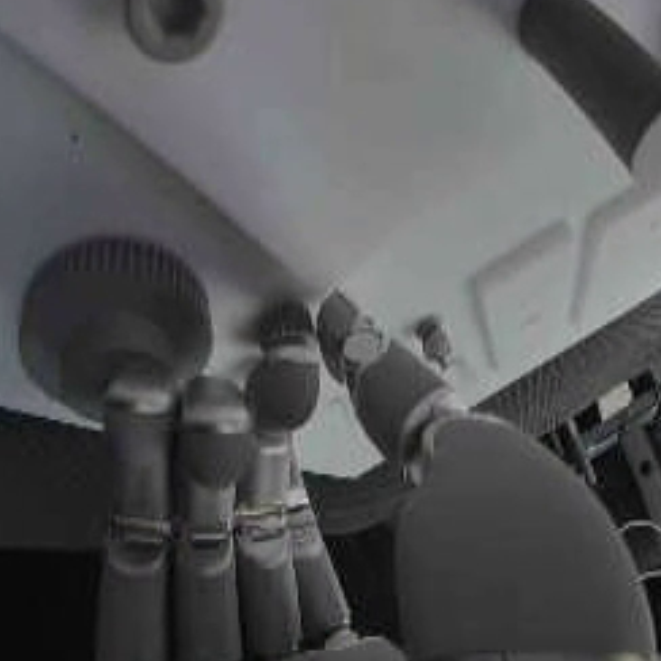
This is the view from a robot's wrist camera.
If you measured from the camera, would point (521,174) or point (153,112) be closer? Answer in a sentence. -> Of point (521,174) and point (153,112), the lower depth value goes to point (153,112).
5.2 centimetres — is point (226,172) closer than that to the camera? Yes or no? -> No.
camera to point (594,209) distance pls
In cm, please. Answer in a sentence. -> From where the picture was taken, point (594,209) is about 13.8 centimetres away.
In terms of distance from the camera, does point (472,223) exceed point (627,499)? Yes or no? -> No.
